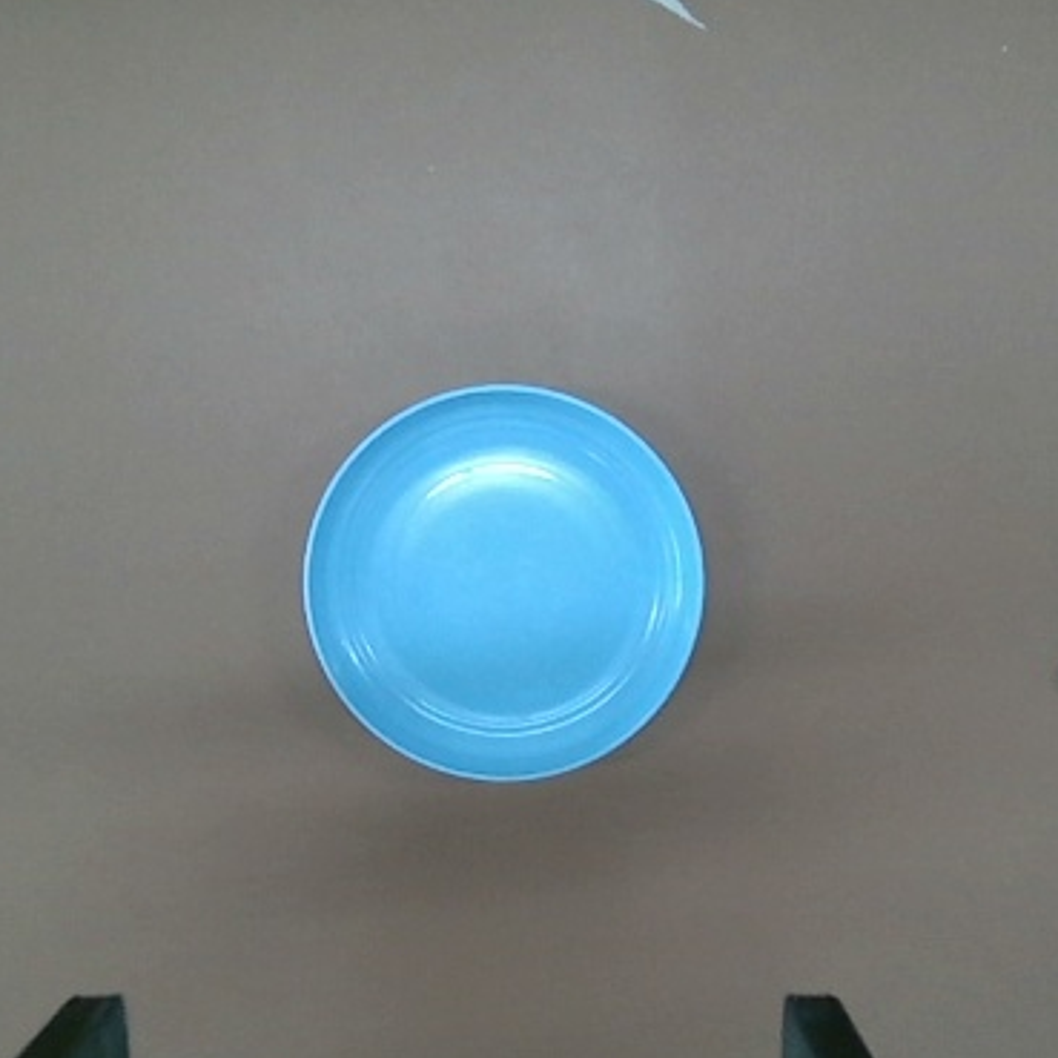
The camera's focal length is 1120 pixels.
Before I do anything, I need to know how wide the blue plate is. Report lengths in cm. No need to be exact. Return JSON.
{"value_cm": 20}

